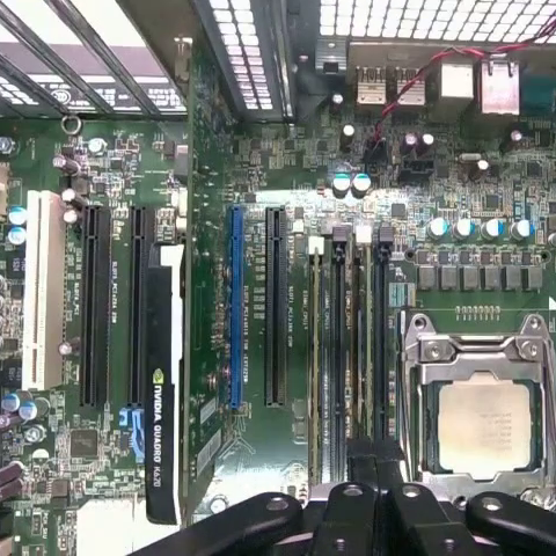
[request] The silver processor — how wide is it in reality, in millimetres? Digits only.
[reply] 44
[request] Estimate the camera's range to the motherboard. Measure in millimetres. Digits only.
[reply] 217
